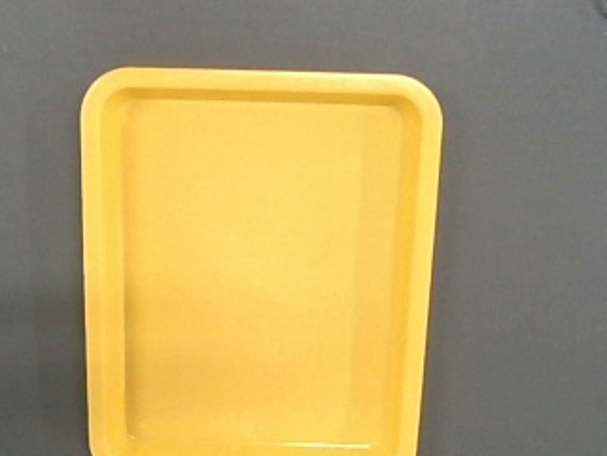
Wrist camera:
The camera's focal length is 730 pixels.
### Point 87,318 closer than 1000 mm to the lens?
yes

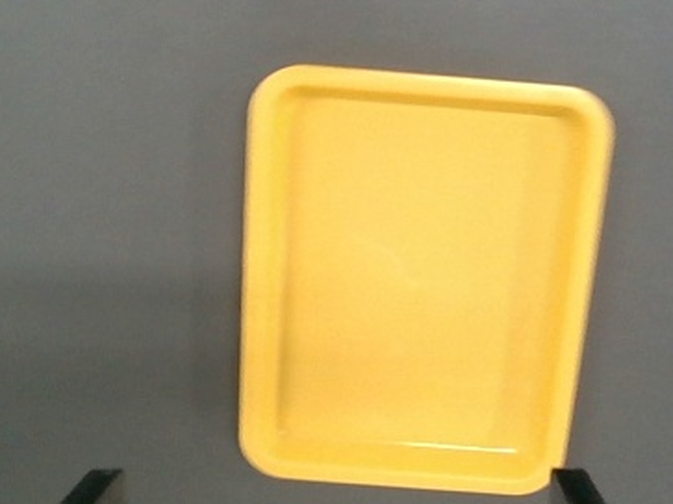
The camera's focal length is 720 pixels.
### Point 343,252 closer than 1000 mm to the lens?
yes

